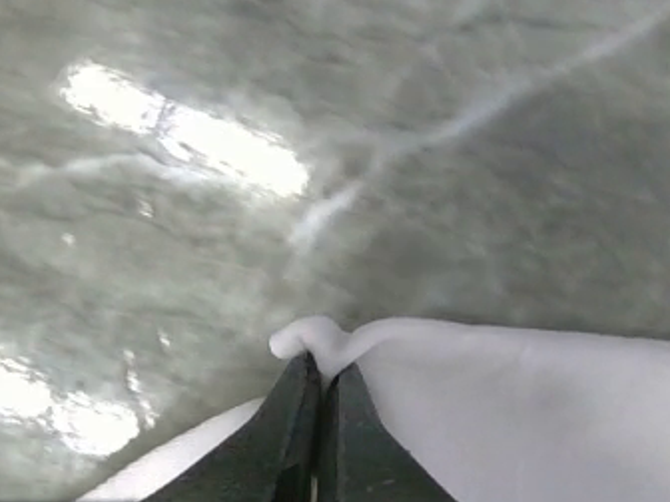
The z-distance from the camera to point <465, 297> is 17.6 cm.
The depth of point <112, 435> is 18.2 cm.
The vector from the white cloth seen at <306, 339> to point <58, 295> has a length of 5.8 cm.
